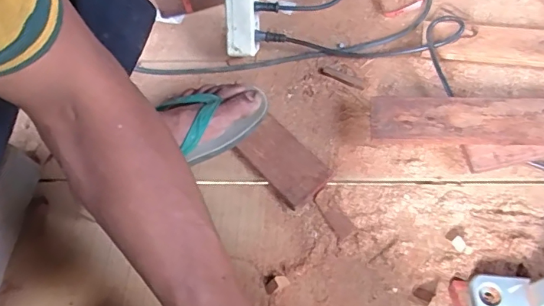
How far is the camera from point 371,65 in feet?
2.143

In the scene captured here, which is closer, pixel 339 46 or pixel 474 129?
pixel 474 129

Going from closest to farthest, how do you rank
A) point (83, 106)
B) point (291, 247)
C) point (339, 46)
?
point (83, 106) → point (291, 247) → point (339, 46)

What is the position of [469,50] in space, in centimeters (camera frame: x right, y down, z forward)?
(28.0, -14.5, 62.6)

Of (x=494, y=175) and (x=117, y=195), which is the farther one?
(x=494, y=175)

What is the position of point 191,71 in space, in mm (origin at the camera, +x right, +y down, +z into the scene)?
(-116, -121, 691)

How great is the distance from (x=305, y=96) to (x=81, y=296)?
356 millimetres

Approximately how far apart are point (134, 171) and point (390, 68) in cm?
42.2

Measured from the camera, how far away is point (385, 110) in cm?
57.0

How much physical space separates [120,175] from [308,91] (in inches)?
13.94

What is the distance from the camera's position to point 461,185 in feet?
1.807

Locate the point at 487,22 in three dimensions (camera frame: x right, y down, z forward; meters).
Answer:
(0.320, -0.194, 0.653)

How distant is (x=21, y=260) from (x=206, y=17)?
42.0cm

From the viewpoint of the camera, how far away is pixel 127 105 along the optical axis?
0.351 m

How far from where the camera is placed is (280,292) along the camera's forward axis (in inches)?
20.23

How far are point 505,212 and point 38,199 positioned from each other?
21.80 inches

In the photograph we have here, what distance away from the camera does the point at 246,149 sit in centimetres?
59.8

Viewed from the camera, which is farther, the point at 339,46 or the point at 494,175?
the point at 339,46

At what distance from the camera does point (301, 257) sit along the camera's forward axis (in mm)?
527

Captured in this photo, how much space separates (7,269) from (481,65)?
0.639m

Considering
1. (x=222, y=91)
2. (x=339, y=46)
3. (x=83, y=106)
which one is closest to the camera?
(x=83, y=106)

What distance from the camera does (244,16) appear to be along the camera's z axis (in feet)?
2.071

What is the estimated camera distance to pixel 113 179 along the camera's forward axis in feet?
1.144
